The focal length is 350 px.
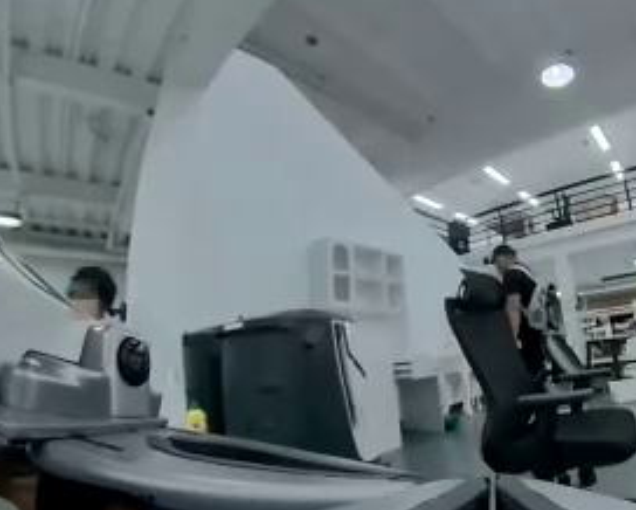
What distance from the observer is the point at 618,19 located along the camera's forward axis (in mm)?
3302

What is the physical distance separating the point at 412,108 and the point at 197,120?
5042 millimetres

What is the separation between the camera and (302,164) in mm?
3310

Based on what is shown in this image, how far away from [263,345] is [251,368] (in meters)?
0.12

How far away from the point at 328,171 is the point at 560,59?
417.5 cm

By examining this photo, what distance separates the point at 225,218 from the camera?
2.65 meters

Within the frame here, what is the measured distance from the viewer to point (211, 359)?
1892mm

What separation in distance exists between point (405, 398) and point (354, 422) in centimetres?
167.5

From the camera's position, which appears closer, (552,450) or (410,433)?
(552,450)

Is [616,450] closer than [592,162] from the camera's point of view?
Yes

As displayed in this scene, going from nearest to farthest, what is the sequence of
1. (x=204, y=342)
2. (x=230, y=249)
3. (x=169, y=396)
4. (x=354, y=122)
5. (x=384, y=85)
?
1. (x=169, y=396)
2. (x=204, y=342)
3. (x=230, y=249)
4. (x=384, y=85)
5. (x=354, y=122)

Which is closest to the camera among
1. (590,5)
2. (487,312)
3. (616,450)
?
(616,450)

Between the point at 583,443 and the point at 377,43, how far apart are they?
5.69m

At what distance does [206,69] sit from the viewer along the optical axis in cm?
190.4

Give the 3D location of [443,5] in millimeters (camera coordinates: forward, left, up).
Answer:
(4192, -1335, 3425)

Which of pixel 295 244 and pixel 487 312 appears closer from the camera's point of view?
pixel 487 312

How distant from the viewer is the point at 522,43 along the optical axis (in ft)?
14.11

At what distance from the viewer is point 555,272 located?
4.67m

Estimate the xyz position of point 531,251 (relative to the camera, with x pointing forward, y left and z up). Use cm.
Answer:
(501.6, -339.6, 14.3)

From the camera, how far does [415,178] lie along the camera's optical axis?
6990 mm

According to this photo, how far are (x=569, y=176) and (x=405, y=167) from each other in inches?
135.13

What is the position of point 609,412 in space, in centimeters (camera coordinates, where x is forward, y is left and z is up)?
(90.0, -102.8, -59.2)

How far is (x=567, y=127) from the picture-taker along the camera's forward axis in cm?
471.5
